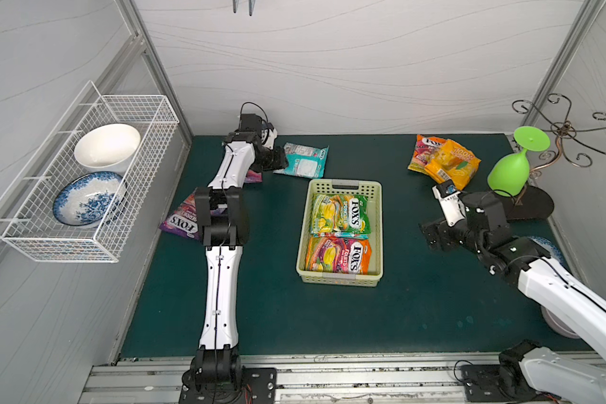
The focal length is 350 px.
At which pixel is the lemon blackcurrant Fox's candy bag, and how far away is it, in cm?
(346, 255), 93.0 cm
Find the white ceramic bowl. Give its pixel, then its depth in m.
(99, 147), 0.786 m
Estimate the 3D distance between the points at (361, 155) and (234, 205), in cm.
58.1
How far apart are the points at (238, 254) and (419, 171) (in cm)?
65.4
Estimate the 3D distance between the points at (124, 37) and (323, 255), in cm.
78.3
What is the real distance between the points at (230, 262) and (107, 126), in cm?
37.9
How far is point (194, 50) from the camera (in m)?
1.01
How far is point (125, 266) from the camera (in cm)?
89.5
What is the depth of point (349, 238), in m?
0.97
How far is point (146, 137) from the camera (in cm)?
69.0
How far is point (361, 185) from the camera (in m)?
1.02
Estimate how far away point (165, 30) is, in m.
0.96
